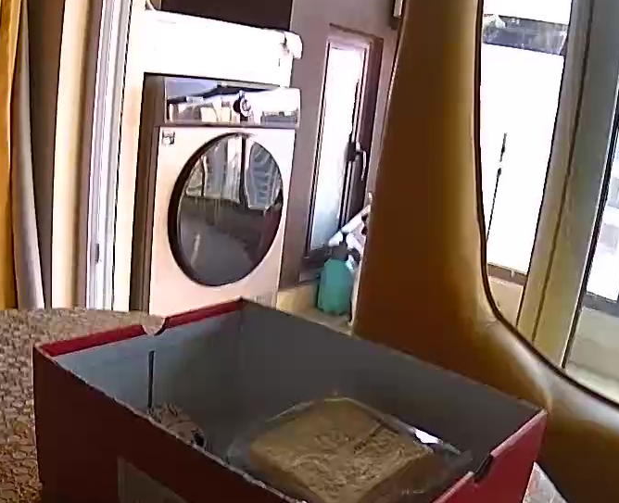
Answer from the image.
From where the camera is, is the point at (9, 219) the more distant one compared to the point at (269, 496)? True or false? true
From where the camera is, is the point at (170, 177) the more distant one compared to the point at (45, 150)? True or false? true
From where the camera is, is the point at (153, 461) the more distant one compared to the point at (284, 142)? True or false? false
